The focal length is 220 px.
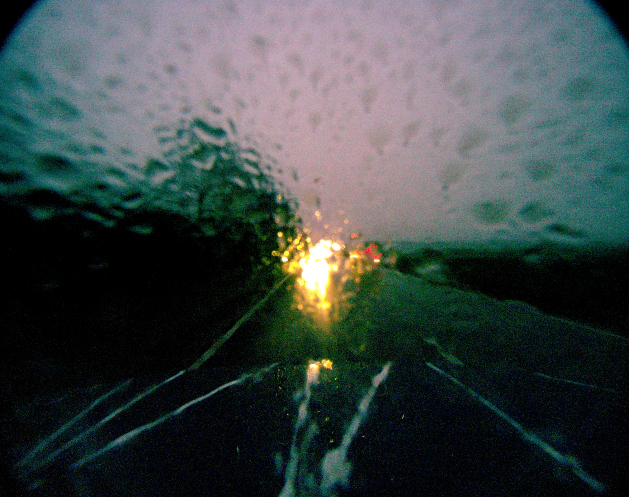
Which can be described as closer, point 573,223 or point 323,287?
point 573,223

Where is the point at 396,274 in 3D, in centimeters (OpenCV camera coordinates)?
(505, 148, 1375)

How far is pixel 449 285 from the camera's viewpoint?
34.5 ft

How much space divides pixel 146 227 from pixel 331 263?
18104 mm

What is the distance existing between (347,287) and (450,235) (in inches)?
289

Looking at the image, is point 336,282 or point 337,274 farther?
point 337,274

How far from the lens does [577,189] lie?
1.73 metres

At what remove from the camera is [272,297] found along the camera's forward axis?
7.67 metres

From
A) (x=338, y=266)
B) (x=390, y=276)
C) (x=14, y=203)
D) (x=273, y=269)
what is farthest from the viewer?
(x=273, y=269)

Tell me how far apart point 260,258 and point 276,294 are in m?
24.3

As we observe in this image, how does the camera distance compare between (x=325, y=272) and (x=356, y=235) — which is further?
(x=325, y=272)

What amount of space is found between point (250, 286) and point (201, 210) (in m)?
11.2

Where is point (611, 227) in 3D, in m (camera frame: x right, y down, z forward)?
(2.07, -0.16, 1.54)

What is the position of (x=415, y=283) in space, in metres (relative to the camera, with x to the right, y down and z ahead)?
(4.75, 1.54, 10.51)

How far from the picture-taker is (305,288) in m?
9.17

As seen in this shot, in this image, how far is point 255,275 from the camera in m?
17.0

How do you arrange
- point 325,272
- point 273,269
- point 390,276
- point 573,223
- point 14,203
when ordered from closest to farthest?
point 573,223
point 14,203
point 390,276
point 325,272
point 273,269

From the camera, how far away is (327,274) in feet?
45.9

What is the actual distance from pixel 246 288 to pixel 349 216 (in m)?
9.63

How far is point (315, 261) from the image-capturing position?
29.5 meters

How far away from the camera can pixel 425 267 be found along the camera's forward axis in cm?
2685

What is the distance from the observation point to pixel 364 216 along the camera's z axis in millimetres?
2576

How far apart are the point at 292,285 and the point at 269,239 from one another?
2862 centimetres
